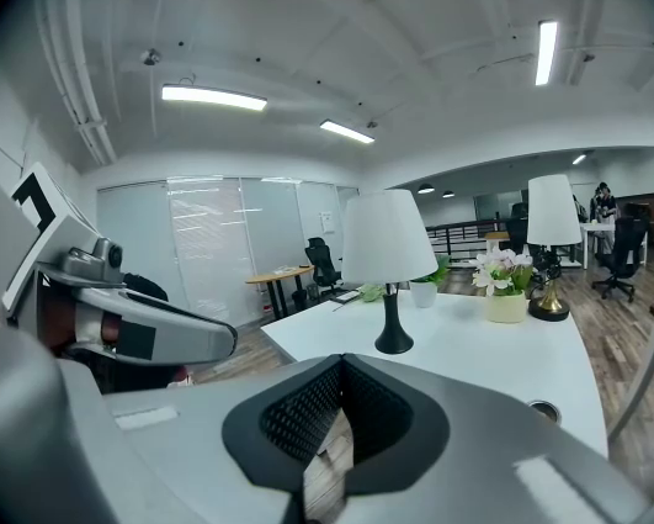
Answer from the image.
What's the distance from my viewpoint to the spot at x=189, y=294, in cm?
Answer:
The spot at x=189, y=294 lies at roughly 228.4 cm from the camera.
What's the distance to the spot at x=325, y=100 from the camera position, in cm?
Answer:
The spot at x=325, y=100 lies at roughly 274.9 cm from the camera.
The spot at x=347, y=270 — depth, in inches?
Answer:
In camera coordinates, the spot at x=347, y=270 has a depth of 14.6 in.
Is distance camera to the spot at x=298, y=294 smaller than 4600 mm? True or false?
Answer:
True
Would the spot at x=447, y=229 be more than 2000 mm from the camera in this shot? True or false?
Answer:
True
